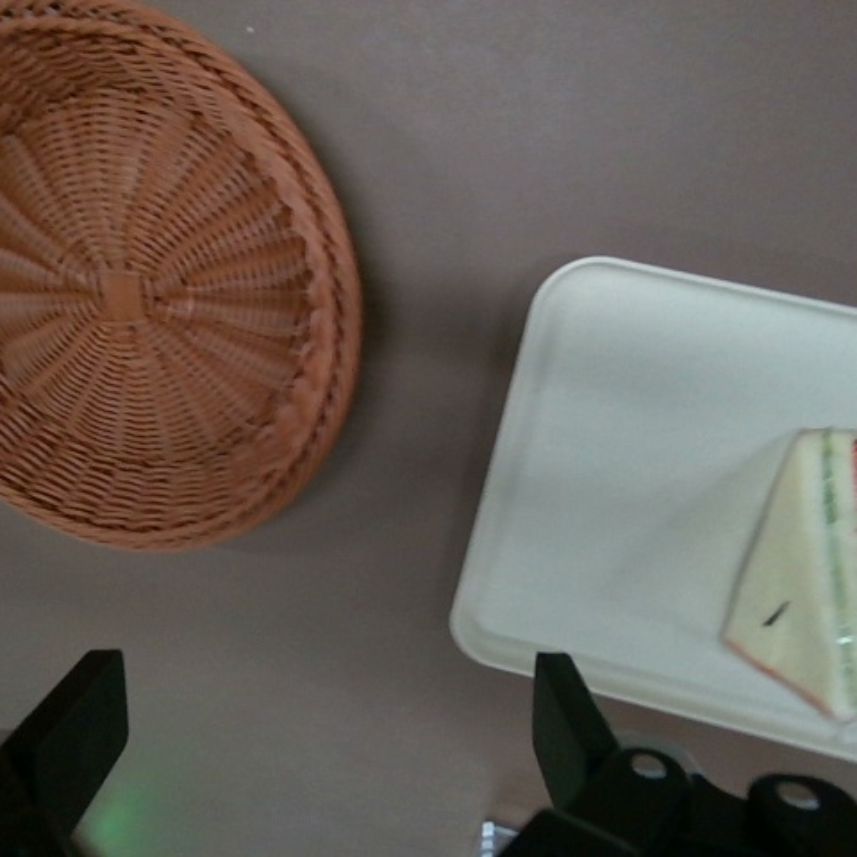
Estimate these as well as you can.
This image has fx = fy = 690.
The forward distance from the fingertips along the gripper's pointing direction to the tray @ column 650, row 465 is 235 mm.
To reach the tray @ column 650, row 465, the hand has to go right.
